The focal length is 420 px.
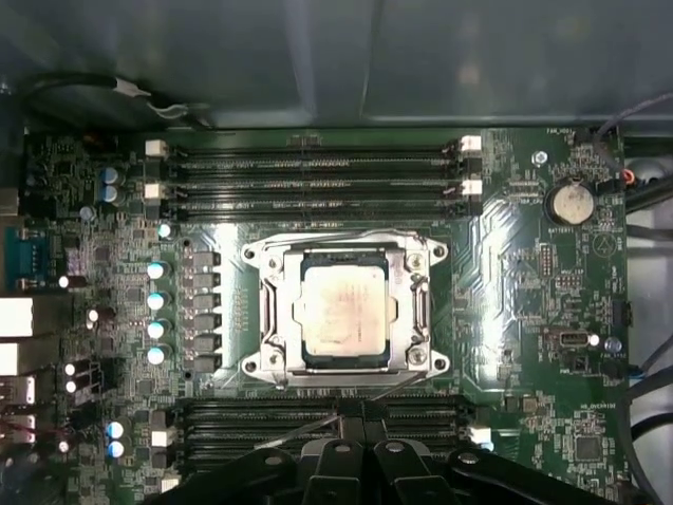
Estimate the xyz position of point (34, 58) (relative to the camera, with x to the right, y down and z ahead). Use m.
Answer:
(-0.105, -0.067, 0.144)

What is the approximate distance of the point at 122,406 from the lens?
0.208m

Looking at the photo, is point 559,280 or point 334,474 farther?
point 559,280

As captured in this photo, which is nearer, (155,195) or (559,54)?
(559,54)

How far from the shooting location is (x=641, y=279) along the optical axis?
0.740 feet

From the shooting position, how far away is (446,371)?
0.687 ft

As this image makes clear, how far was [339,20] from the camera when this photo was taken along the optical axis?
12.4 cm

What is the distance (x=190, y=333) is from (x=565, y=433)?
196 mm

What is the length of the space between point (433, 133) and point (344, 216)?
0.061 m

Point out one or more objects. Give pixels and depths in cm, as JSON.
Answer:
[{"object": "motherboard socket", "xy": [263, 316], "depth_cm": 20.5}, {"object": "cpu", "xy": [344, 312], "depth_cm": 20.2}]

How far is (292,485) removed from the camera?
0.103 m

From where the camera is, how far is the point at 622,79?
16.6cm

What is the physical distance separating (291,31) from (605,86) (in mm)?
131

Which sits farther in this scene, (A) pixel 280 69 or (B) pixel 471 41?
(A) pixel 280 69

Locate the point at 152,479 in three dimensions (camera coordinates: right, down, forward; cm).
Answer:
(-9.2, 11.4, 20.6)

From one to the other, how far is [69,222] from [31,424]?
9.8 centimetres

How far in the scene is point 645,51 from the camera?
143 millimetres

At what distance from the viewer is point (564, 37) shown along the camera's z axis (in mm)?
134
